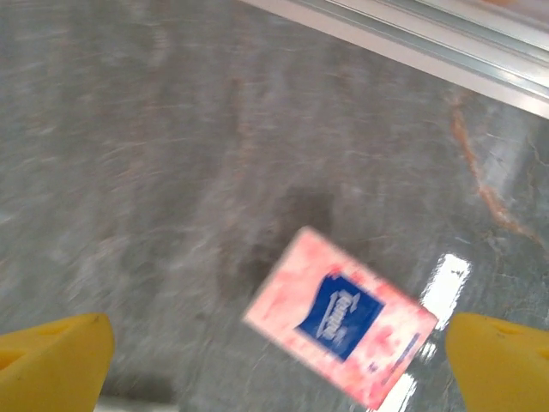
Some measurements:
Prompt: Please tell me the depth of the metal rail at x=412, y=39 as seen from the camera. Tell me briefly.
Response: Close to 181 mm.

Prompt: Is point x=401, y=371 in front of point x=525, y=111, as seen from the camera? (Y/N)
Response: Y

Prompt: What's the distance from my viewpoint to point x=236, y=313? Tell me briefly.
Response: Its depth is about 184 mm.

Prompt: distance camera point x=458, y=348
Tell me briefly.
Response: The depth is 89 mm.

Prompt: Depth of point x=531, y=136 from the viewer? Tell me briefly.
Response: 175 mm from the camera.

